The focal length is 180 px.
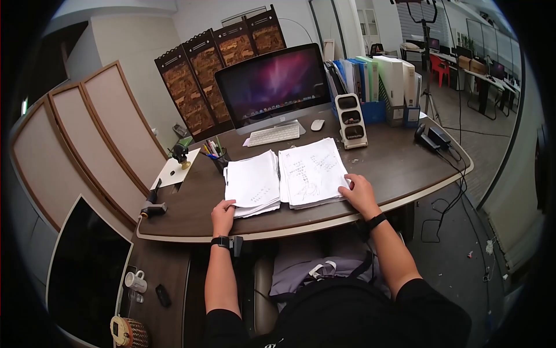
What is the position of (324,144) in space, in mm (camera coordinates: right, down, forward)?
(200, -103, 750)

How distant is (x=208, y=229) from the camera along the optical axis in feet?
1.976

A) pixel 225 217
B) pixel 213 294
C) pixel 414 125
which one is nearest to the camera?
pixel 213 294

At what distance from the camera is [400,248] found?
1.081 feet

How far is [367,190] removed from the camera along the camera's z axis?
470 mm

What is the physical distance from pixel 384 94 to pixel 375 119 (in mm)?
143

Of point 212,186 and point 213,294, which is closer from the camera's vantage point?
point 213,294

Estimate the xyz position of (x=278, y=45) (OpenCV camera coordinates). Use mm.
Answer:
(10, -1543, 1855)

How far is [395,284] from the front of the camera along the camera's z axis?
29.7cm

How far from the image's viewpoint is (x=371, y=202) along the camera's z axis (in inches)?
17.83

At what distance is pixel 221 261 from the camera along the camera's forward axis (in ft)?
1.423

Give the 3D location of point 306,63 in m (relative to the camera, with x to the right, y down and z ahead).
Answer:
(0.141, -0.518, 0.768)

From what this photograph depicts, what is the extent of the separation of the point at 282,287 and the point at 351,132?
0.702 meters

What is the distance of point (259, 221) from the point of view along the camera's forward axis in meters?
0.571

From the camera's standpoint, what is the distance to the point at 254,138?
97.8cm

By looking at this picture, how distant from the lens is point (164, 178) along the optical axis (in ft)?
3.183

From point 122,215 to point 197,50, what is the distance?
2.332 m

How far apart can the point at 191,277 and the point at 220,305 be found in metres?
0.364

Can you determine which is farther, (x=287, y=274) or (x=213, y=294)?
(x=287, y=274)

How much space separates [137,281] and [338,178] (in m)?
0.967

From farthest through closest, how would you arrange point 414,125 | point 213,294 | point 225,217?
point 414,125 → point 225,217 → point 213,294

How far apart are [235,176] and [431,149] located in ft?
2.868
